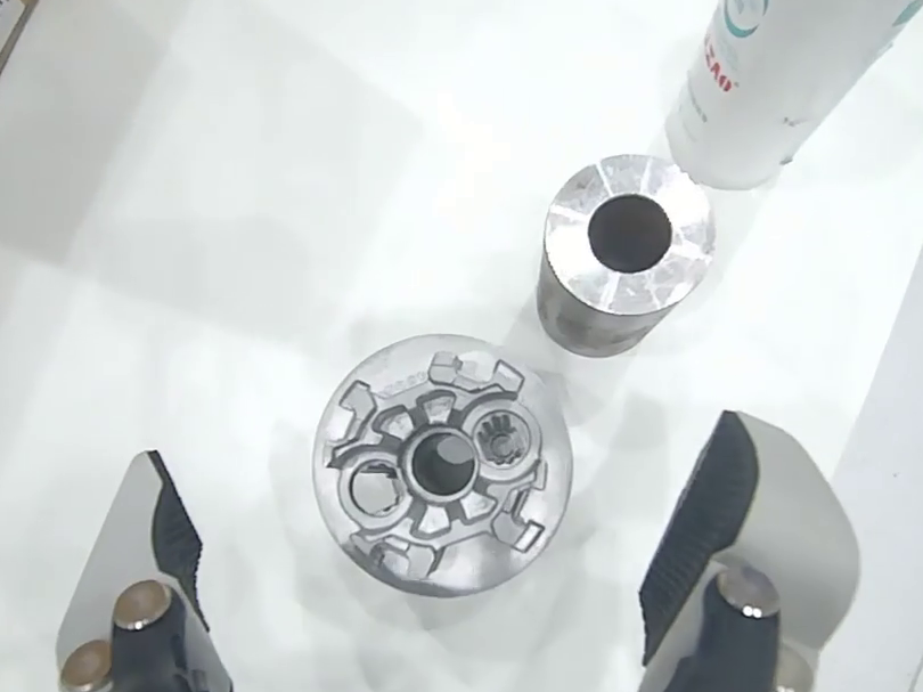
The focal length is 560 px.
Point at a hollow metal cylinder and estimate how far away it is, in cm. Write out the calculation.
Location: (628, 228)
Edge pixels: (557, 195), (671, 308)
Apparent size = sqrt((671 - 557)^2 + (308 - 195)^2) = 161 px
True size: about 3.7 cm
Distance from the camera = focal length * true size / apparent size = 560 * 3.7 / 161 = 12.9 cm
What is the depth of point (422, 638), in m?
0.18
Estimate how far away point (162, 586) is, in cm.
7.8
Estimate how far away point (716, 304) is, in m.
0.18
